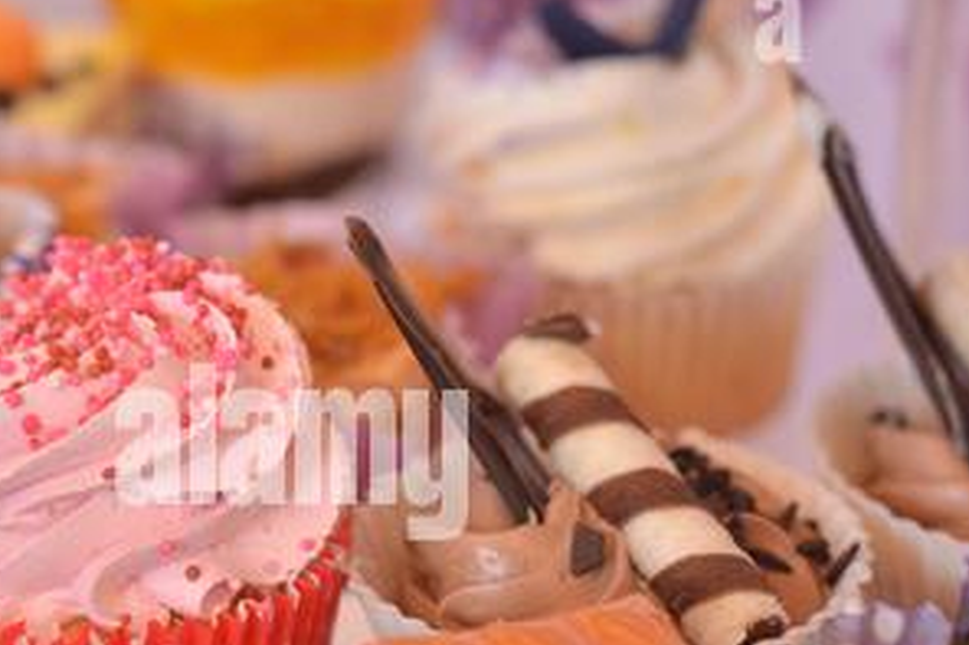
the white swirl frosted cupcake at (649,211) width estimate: 7.1 centimetres
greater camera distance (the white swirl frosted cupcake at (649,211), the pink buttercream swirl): the white swirl frosted cupcake
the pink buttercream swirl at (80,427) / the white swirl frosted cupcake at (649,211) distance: 16.2 centimetres
